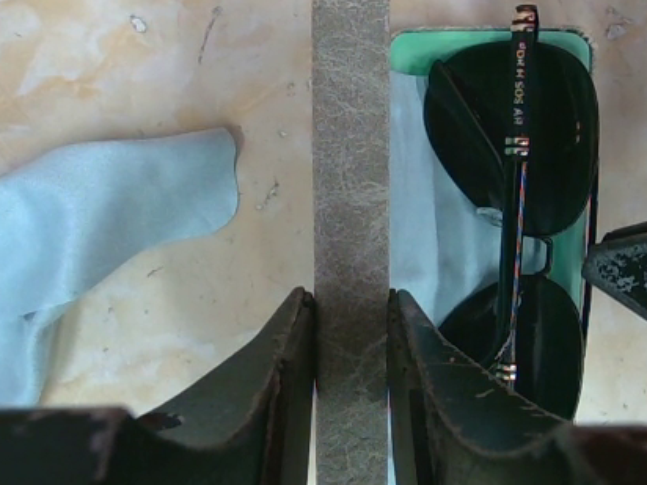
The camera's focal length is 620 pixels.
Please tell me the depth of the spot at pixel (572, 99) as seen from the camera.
18.1 centimetres
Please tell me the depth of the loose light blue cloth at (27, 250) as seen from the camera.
18.4 centimetres
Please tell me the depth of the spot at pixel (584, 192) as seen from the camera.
18.7 centimetres
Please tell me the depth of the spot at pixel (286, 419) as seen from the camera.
8.4 centimetres
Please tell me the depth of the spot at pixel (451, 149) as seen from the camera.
19.6 centimetres
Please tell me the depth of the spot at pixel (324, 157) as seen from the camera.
13.2 centimetres
